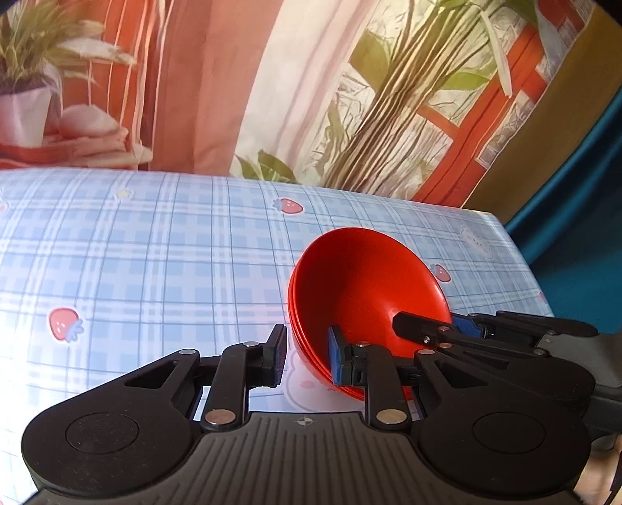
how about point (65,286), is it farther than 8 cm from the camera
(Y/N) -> Y
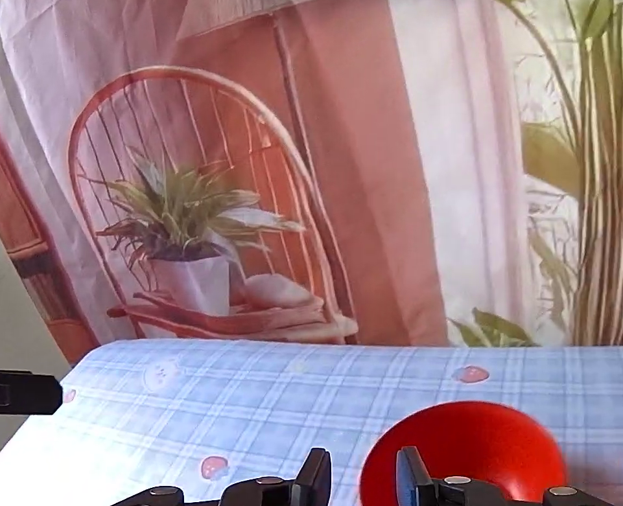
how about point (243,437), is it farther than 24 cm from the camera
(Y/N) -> Y
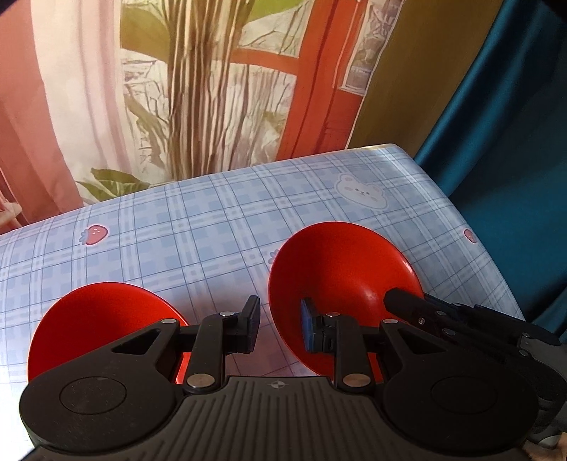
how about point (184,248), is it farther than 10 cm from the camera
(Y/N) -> Y
